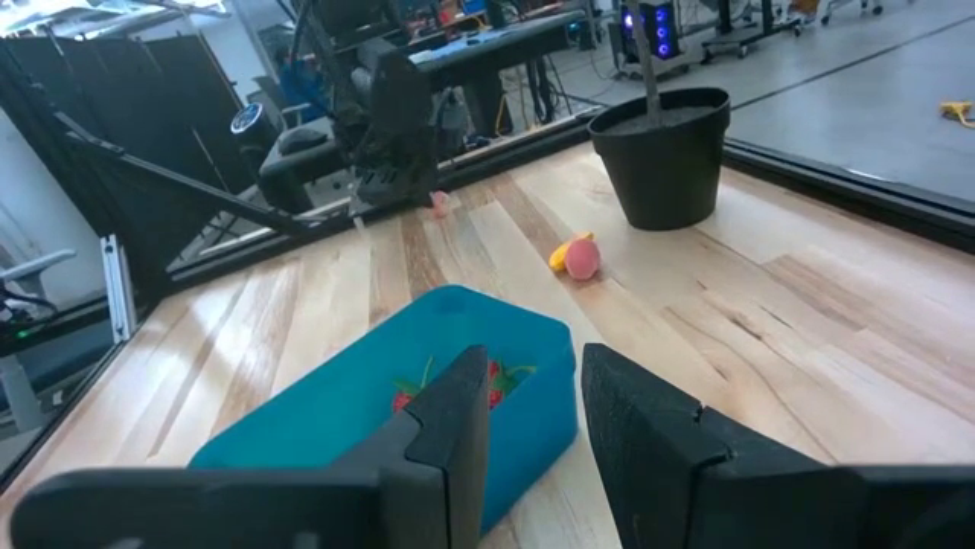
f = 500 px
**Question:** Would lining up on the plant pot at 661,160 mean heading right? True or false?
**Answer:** True

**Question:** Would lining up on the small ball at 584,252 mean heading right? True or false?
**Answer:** True

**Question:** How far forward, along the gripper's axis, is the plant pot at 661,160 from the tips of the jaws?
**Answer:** 12.6 in

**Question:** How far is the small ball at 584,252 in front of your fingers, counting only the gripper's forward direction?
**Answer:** 12.0 in

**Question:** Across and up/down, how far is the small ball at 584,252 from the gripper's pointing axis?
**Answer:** 2.7 in right / 2.9 in down

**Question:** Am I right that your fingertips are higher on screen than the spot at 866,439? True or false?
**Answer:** True

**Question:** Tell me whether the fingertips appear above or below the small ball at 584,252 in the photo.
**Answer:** Below

